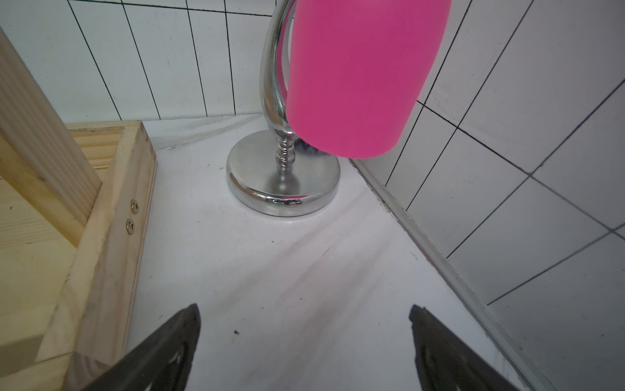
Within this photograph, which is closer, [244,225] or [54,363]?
[54,363]

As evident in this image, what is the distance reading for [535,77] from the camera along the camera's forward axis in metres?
0.206

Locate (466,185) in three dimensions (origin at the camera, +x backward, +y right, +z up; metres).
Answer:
(-0.279, 0.208, 0.012)

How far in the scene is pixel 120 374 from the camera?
0.062 m

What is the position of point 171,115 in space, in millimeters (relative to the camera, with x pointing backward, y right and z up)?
(-376, -227, 128)

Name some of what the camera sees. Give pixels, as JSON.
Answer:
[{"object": "magenta goblet", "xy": [358, 77]}]

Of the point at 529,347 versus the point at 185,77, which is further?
the point at 185,77

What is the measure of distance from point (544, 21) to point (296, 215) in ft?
0.932

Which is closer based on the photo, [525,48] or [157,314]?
[157,314]

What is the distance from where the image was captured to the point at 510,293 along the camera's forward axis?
255 mm

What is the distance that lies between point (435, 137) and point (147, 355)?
0.358 meters

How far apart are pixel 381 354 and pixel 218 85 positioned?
0.402 metres

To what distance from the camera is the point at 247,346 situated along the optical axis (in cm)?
16.3

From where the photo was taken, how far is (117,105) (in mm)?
345

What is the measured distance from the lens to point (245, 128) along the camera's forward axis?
1.229ft

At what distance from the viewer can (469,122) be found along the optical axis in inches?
10.36

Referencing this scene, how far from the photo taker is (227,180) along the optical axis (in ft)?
0.924

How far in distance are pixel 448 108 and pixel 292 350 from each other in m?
0.317
